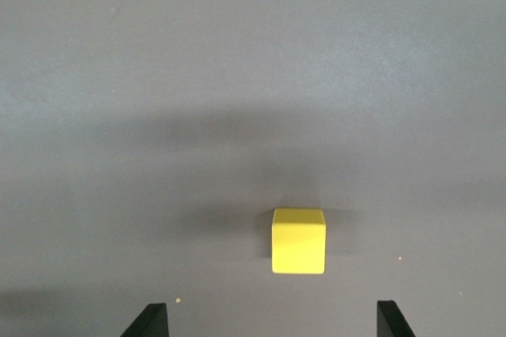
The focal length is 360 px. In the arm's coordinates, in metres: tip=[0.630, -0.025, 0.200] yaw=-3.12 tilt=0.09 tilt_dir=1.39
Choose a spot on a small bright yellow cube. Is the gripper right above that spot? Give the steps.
Small bright yellow cube: pixel (298, 230)
Spot straight below the gripper: (287, 195)
Gap right in the image ≈ 0.012 m
Gap up in the image ≈ -0.021 m
Image right, in the arm's axes = (cos(yaw), sin(yaw)) = (cos(-3.12), sin(-3.12)) = (-1.000, -0.022)
Image up, in the arm's axes = (-sin(yaw), cos(yaw)) = (0.022, -1.000)
Move = gap right × image right + gap up × image up = 0.012 × (-1.000, -0.022) + (-0.021) × (0.022, -1.000) = (-0.012, 0.021) m
Target = tip + move = (0.630, -0.025) + (-0.012, 0.021) = (0.618, -0.004) m
Length of the move = √((-0.012)² + 0.021²) = 0.024 m
Lined up (within 0.02 m)? 0.024 ≥ 0.02, so no
